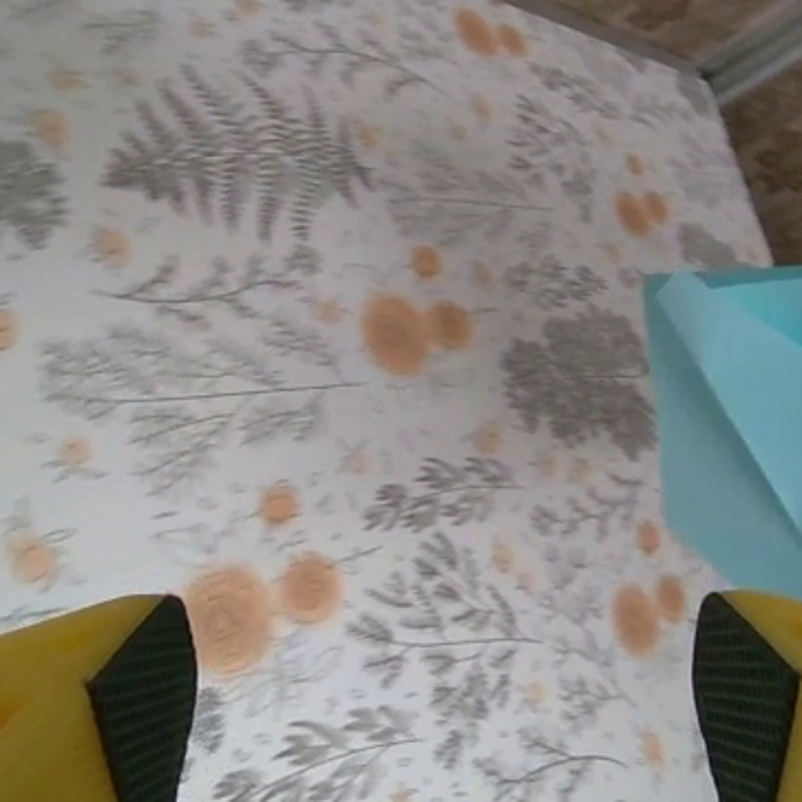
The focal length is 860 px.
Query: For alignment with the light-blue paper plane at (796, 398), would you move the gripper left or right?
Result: right
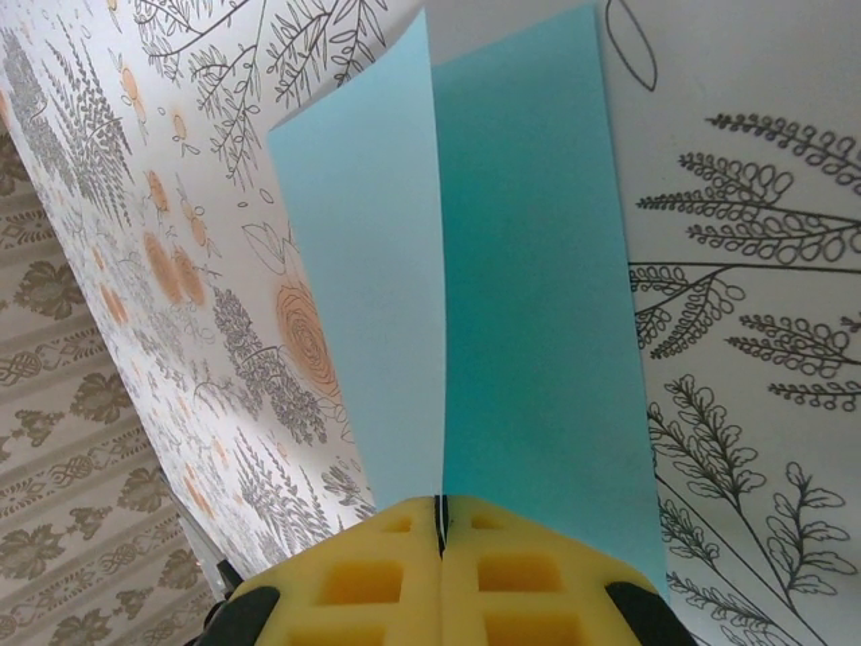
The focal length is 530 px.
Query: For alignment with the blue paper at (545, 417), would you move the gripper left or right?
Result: right
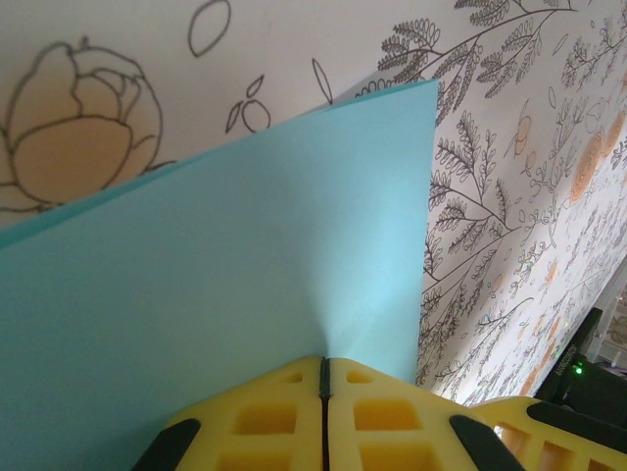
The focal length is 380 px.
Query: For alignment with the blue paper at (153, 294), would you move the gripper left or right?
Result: left
